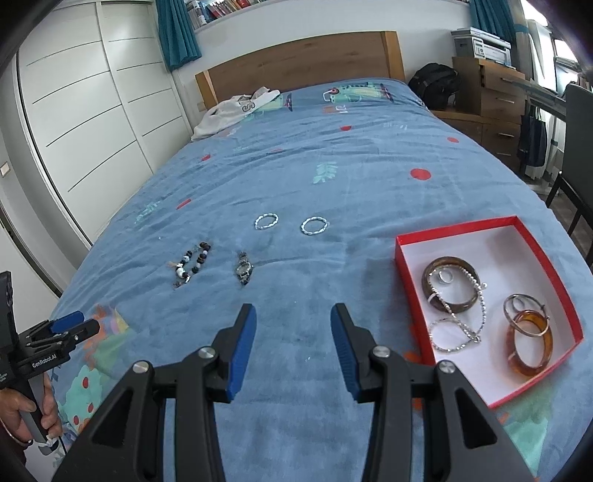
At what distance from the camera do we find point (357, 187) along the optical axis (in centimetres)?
39.7

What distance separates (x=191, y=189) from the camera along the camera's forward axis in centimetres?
58.5

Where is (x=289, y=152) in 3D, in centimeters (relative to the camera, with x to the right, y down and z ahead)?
(-1.0, -26.8, 58.7)

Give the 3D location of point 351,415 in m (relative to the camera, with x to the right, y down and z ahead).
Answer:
(0.050, 0.141, 0.152)

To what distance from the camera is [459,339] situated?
17.1cm

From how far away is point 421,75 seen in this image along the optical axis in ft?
3.345

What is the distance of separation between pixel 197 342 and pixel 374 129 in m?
0.728

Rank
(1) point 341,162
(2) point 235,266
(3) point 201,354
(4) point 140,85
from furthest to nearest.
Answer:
1. (4) point 140,85
2. (1) point 341,162
3. (2) point 235,266
4. (3) point 201,354

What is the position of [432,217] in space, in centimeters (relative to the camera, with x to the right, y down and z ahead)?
(20.7, -4.8, 29.2)

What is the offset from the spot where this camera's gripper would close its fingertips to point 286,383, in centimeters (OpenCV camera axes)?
(-0.7, 8.9, 5.9)

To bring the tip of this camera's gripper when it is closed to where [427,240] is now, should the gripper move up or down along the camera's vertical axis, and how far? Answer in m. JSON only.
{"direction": "up", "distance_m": 0.049}

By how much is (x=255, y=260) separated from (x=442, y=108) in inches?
62.40

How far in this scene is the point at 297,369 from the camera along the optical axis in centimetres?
19.6

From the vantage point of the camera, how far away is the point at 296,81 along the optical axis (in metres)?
1.316

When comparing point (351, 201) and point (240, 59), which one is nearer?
point (351, 201)

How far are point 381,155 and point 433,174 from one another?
145 millimetres

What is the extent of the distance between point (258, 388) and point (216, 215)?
13.46 inches

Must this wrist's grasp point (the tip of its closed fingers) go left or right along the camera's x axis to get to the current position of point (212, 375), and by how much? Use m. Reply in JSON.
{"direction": "left", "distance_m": 0.030}

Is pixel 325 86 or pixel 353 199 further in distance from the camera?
pixel 325 86

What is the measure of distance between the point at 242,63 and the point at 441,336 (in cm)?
190.8

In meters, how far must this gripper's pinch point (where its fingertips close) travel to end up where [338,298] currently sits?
0.122

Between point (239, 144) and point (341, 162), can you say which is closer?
point (341, 162)

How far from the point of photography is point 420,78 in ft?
3.398

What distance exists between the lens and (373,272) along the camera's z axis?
253mm

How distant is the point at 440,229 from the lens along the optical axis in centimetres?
23.1

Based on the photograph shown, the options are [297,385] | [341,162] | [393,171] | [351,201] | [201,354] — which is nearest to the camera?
[201,354]

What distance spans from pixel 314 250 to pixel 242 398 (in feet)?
0.670
